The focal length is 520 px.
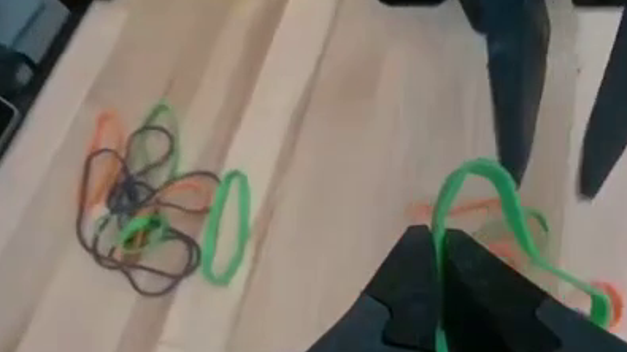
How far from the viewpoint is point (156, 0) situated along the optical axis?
0.473 m

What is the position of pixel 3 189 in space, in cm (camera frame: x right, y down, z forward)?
(-22.9, 1.0, 42.2)

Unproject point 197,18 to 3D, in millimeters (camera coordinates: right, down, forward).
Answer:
(-96, -134, 453)

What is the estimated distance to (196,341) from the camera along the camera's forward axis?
0.333m

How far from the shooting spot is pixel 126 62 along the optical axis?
44.9 cm

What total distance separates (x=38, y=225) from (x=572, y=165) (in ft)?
1.227

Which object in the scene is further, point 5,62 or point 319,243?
point 5,62

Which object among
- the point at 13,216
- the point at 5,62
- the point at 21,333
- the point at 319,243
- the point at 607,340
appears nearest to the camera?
the point at 607,340

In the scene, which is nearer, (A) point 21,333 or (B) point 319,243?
(B) point 319,243

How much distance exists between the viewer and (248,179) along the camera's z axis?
1.221ft

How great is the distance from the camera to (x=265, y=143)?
38.2 centimetres

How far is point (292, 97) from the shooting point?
393 mm

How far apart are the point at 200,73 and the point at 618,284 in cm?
33.6

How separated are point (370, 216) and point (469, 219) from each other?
0.209 feet

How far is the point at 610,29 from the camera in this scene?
349 millimetres

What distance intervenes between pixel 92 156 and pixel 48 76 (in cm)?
10.3

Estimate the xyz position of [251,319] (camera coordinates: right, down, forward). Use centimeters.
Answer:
(-3.7, 8.9, 33.0)

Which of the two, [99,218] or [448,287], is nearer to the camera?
[448,287]

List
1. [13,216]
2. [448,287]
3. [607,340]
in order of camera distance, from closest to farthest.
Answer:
[607,340]
[448,287]
[13,216]

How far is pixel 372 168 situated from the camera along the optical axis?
35.1 cm

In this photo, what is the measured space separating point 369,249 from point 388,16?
7.54 inches

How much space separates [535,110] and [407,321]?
0.350ft

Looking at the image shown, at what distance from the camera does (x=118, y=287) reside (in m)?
0.362
